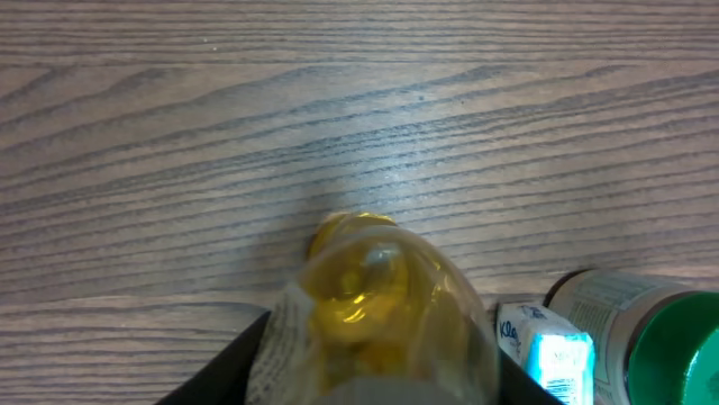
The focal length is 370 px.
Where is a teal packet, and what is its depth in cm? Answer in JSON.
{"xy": [547, 347], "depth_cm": 15.4}
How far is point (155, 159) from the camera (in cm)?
19.0
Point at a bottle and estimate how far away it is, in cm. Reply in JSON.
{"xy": [647, 318], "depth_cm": 14.4}
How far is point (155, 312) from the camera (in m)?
0.189
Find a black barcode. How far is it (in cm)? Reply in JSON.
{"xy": [563, 386], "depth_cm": 15.5}
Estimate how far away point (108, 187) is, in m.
0.188
